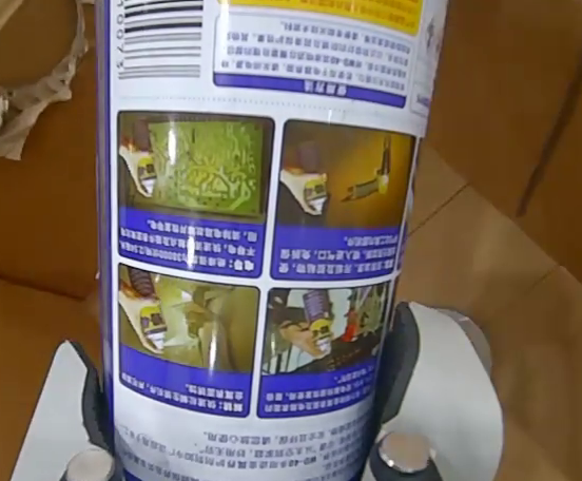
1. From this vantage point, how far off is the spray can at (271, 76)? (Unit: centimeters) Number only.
7.5
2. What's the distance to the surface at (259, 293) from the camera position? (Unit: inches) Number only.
3.2
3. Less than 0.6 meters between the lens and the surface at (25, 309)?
Yep
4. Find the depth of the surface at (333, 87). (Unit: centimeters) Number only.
7.7
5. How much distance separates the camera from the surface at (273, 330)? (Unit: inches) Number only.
3.2
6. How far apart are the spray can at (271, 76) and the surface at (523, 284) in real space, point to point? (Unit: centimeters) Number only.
22.9
